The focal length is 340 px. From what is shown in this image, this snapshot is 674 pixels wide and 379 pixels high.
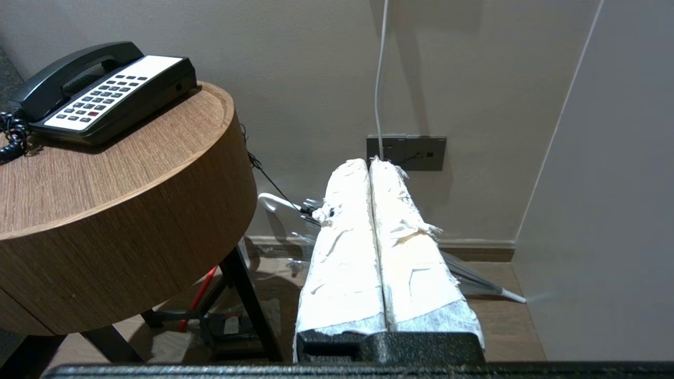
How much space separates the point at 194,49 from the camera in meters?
0.661

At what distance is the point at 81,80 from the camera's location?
0.479 meters

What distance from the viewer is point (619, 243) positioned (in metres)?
0.494

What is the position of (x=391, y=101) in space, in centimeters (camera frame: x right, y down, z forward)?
(10.7, -18.6, 69.2)

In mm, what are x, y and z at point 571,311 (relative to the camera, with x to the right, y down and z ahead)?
(442, 228, 636)

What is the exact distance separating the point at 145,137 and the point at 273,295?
61.0 centimetres

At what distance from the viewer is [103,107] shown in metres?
0.442

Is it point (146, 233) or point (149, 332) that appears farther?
point (149, 332)

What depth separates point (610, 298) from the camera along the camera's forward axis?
0.519 metres

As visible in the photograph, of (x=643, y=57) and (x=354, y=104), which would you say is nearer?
(x=643, y=57)

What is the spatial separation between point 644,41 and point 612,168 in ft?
0.580

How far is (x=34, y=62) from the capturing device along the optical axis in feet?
2.323

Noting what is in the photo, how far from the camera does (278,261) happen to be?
1008 mm

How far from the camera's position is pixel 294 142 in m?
0.784

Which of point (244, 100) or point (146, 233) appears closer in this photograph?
point (146, 233)

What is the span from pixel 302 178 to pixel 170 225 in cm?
49.2

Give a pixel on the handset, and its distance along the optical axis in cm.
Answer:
(74, 66), 46.9 cm

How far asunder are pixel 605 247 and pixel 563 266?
5.68 inches
